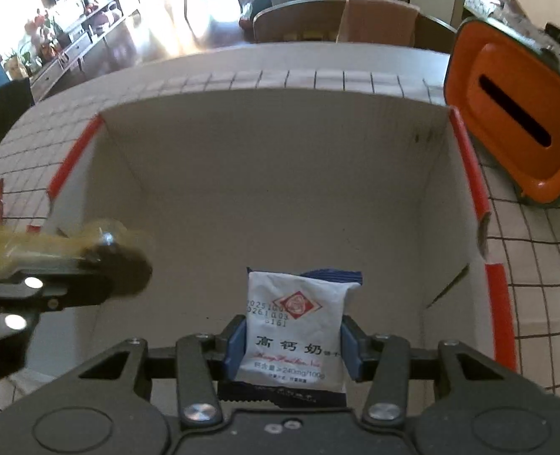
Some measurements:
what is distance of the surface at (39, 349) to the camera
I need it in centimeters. The surface at (39, 349) sits about 16.2 centimeters away.
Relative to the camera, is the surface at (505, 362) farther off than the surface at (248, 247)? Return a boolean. false
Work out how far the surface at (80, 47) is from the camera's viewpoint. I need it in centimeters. Estimated at 229.1 centimeters.
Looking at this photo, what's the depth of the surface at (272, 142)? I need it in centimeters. 23.6 centimeters, roughly.
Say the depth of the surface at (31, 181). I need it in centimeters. Roughly 36.3 centimeters.
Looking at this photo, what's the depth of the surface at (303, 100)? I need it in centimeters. Its depth is about 20.2 centimeters.
